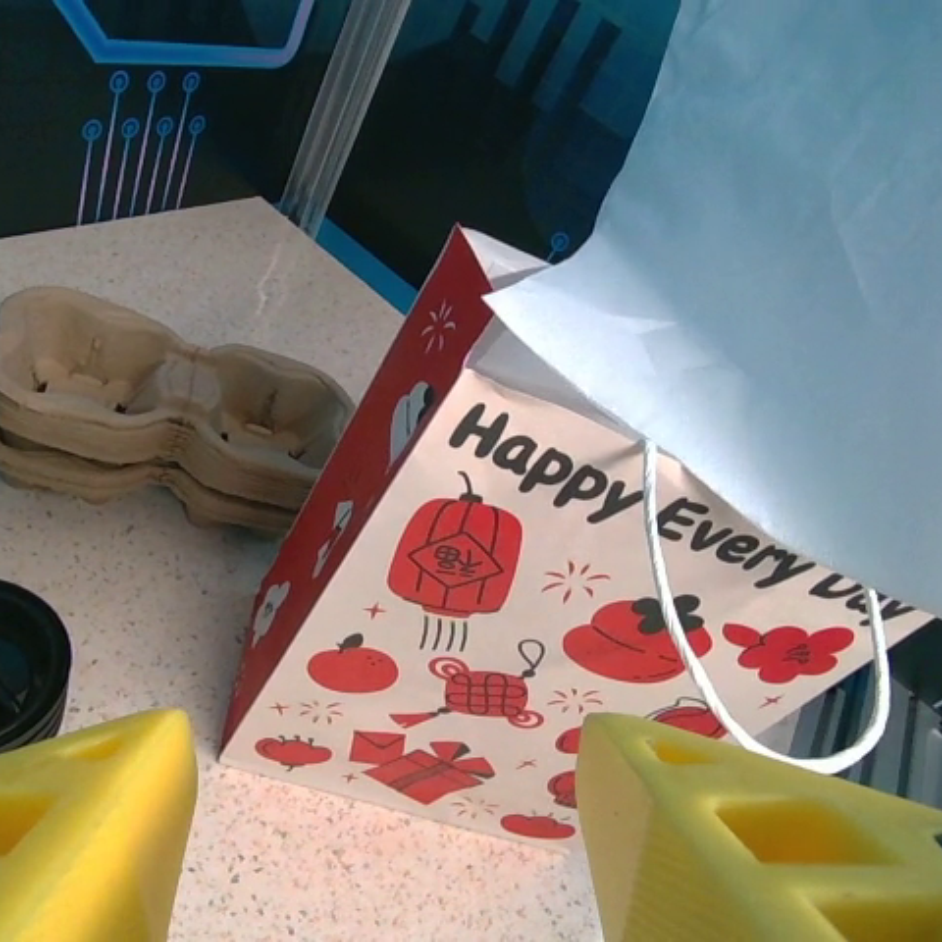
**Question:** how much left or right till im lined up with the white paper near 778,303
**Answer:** Right by 11.4 cm.

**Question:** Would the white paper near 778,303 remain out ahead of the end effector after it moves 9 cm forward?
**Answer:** Yes.

